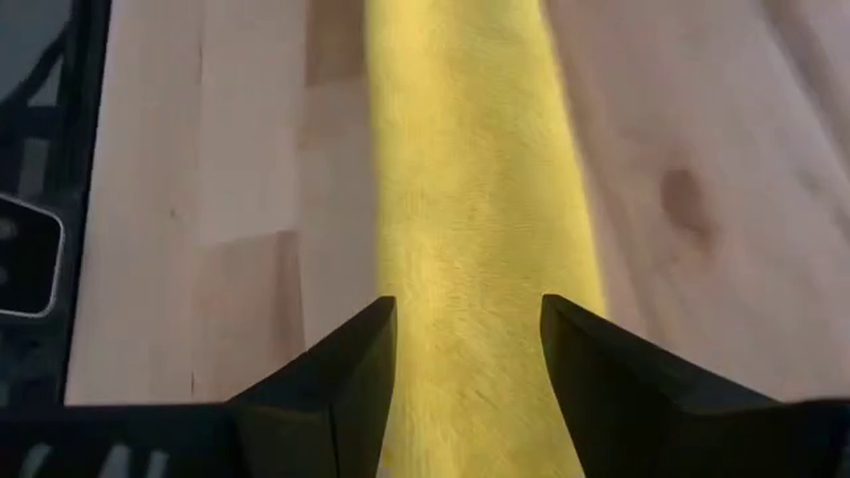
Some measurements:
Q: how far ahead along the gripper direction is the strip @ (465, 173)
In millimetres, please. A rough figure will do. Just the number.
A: 80
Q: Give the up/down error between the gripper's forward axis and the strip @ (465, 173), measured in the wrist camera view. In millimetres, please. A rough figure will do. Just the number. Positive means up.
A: 19
